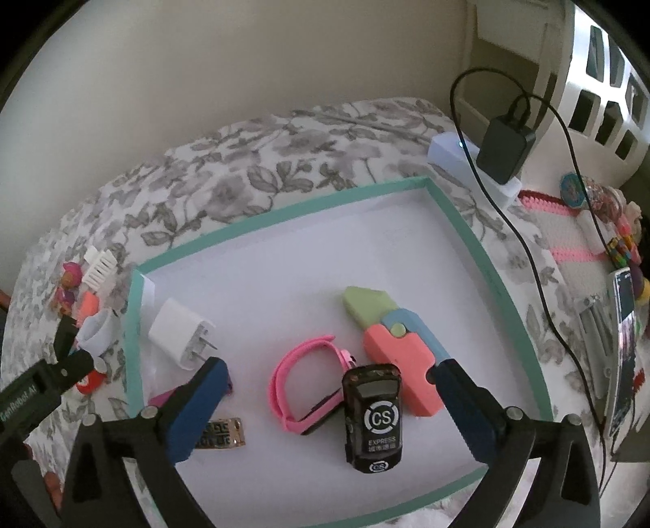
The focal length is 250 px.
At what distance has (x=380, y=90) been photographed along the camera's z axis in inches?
14.32

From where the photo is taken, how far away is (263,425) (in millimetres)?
149

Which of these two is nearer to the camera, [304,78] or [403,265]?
[403,265]

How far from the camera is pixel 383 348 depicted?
14.6 centimetres

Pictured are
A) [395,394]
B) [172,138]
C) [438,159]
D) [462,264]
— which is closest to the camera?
[395,394]

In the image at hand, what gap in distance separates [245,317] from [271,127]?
30.0 cm

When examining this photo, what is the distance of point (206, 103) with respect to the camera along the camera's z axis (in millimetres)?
325

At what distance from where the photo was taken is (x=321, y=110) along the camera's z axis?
0.33 metres

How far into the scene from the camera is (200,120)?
34.9 centimetres

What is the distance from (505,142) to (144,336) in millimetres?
377

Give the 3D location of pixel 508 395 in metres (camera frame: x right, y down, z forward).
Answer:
(0.134, 0.082, 0.139)

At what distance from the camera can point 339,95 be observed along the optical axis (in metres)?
0.37

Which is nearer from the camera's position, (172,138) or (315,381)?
(315,381)

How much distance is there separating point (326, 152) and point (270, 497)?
0.34 meters

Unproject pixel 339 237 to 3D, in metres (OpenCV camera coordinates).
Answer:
(0.009, -0.041, 0.210)

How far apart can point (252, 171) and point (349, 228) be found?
0.14m

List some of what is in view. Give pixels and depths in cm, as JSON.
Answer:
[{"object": "white plug adapter", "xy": [179, 333], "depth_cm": 15.5}, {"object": "pink watch strap", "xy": [301, 382], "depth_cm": 16.0}, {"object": "black toy car", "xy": [374, 418], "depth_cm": 11.2}, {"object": "patterned metal bar", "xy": [222, 433], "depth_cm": 13.3}, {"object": "tray", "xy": [284, 211], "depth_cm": 19.8}, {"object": "coral-blue-green toy knife", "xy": [390, 345], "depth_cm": 14.7}]

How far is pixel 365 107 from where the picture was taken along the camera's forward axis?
33.4 cm
